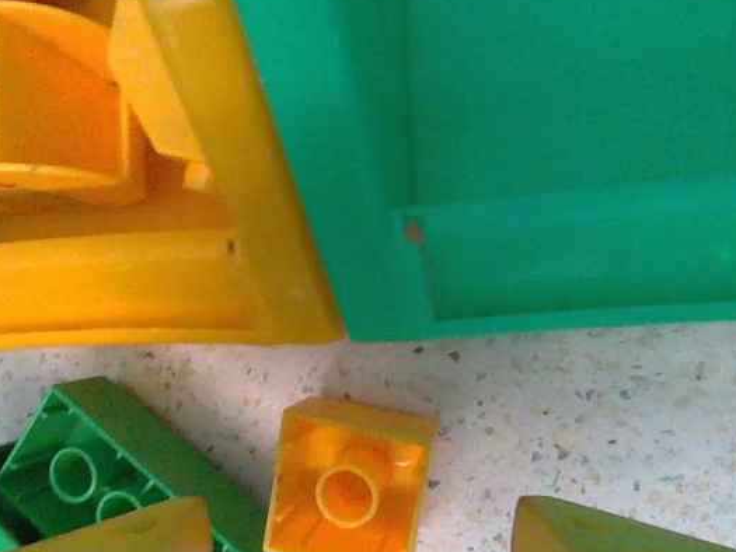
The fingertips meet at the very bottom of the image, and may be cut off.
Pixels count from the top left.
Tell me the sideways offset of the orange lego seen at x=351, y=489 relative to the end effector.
2 millimeters to the left.
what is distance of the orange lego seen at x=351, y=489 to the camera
117 millimeters.
